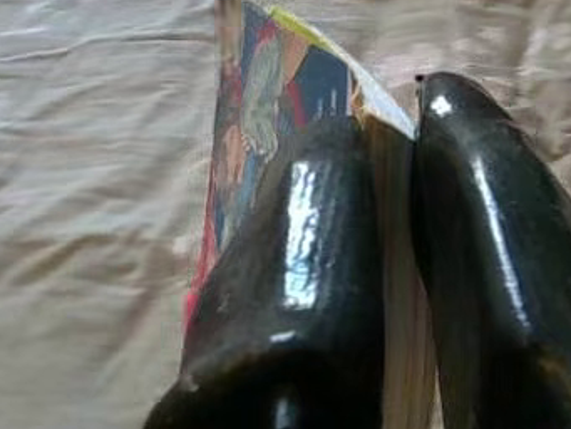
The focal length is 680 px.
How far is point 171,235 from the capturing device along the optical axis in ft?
1.583

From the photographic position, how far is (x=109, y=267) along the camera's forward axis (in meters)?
0.477

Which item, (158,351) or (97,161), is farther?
(97,161)

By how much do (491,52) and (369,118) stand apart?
0.505 metres

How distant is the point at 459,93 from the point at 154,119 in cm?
50.5

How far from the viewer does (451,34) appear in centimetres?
56.7

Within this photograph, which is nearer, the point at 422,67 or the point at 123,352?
the point at 123,352

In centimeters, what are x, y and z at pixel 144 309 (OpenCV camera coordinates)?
(-9.1, 6.2, 45.3)

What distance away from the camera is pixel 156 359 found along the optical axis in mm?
429

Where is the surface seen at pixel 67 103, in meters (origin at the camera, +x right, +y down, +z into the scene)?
(-0.187, -0.097, 0.598)

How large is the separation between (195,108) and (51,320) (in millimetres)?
205

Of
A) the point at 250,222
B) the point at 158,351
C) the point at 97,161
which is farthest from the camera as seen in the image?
the point at 97,161

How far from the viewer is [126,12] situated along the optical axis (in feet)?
2.185

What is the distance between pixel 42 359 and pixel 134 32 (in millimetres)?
331

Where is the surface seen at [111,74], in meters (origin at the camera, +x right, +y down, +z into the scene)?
(-0.155, -0.126, 0.612)

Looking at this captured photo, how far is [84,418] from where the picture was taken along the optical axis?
0.415m

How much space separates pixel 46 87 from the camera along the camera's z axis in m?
0.616

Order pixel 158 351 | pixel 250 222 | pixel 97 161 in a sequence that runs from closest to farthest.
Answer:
pixel 250 222
pixel 158 351
pixel 97 161

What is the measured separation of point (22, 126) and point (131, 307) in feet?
0.741

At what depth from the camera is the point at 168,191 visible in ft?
1.674

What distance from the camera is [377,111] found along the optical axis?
87 mm

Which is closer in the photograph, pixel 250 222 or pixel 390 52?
pixel 250 222

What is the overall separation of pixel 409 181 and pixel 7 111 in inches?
23.03
